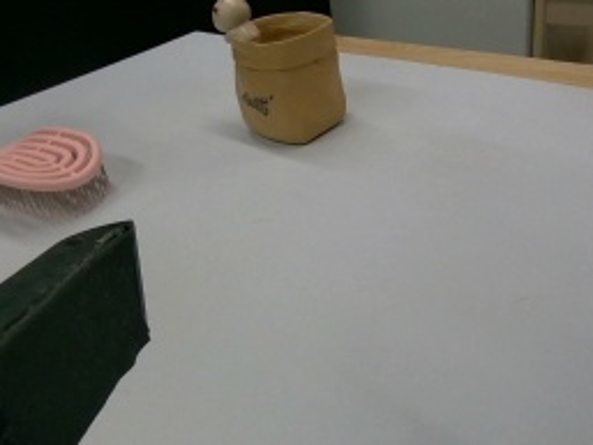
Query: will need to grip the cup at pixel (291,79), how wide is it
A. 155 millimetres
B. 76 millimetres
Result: B.
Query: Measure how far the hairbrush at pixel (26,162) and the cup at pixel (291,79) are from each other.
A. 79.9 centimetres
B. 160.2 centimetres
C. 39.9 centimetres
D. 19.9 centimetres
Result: D.
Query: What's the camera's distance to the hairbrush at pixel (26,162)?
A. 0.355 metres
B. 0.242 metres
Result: A.
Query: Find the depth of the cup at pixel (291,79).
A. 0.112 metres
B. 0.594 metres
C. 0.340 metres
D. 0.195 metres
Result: C.
